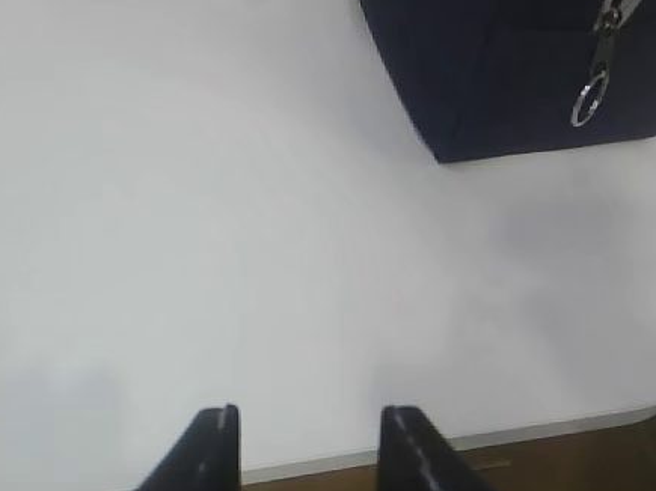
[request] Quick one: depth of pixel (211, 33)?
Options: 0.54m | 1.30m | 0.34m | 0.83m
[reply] 0.54m
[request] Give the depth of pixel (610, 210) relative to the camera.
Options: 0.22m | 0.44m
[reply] 0.44m
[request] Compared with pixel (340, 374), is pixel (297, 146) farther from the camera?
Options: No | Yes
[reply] Yes
